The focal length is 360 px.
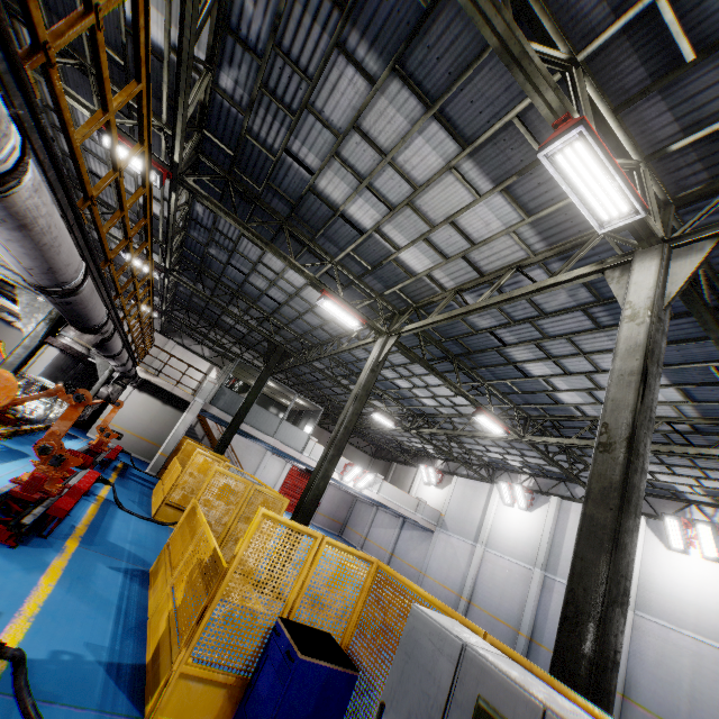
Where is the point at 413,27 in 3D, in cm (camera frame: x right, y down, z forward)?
(81, -496, 537)

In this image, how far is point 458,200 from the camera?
25.3 feet

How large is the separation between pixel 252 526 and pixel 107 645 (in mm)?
2386

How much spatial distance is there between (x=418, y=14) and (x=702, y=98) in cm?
404

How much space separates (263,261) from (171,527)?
9.44 meters

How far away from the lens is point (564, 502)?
776 inches

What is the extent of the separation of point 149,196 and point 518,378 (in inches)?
475

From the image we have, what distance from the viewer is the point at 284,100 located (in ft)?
24.4

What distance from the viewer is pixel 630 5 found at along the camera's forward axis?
433cm

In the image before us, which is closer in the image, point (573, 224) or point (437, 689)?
point (437, 689)

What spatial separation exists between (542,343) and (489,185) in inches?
214

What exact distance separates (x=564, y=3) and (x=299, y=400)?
21.0m

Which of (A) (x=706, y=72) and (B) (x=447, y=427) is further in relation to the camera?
(B) (x=447, y=427)

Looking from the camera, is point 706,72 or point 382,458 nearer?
point 706,72

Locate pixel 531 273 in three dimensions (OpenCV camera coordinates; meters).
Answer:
(4.11, -2.05, 8.56)

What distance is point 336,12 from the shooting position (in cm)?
570

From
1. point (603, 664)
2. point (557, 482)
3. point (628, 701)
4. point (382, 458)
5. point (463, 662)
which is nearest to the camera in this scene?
point (463, 662)

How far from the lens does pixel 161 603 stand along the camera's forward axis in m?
5.45

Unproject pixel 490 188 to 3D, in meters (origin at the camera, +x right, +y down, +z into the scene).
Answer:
(2.60, -3.40, 7.14)

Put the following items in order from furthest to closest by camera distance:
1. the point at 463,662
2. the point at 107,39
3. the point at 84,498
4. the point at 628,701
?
the point at 628,701 → the point at 84,498 → the point at 107,39 → the point at 463,662

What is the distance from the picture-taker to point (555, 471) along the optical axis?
20016mm

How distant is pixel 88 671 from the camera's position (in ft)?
13.0

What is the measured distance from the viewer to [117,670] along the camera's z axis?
165 inches
